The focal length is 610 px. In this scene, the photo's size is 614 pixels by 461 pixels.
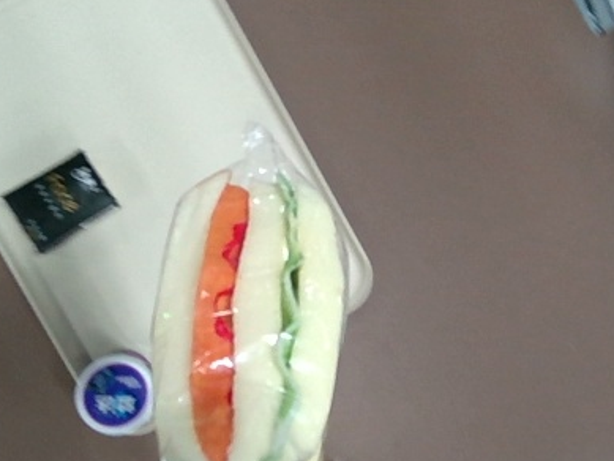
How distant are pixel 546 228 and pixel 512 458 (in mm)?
224

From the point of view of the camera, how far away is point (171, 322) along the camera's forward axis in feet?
0.460

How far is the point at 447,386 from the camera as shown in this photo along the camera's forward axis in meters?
0.562

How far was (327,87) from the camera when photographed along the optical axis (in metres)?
0.567

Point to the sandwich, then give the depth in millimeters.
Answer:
(248, 332), 135 millimeters

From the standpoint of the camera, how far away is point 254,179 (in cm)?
16.8

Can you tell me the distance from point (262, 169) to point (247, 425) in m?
0.075

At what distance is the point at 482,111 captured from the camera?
600 millimetres

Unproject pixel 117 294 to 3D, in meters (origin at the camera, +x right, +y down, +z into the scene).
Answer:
(-0.160, 0.054, 0.504)

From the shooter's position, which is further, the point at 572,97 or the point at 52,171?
the point at 572,97

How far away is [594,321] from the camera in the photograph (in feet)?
1.981

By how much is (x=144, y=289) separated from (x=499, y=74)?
0.395m

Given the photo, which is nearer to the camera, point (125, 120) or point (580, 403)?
point (125, 120)

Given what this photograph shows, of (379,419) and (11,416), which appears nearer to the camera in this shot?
(11,416)

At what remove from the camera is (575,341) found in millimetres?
597

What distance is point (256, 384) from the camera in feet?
0.423

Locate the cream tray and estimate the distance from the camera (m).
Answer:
[74, 62], 0.518 m

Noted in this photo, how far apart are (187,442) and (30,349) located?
16.35 inches

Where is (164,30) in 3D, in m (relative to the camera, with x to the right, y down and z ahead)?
(-0.125, -0.174, 0.538)
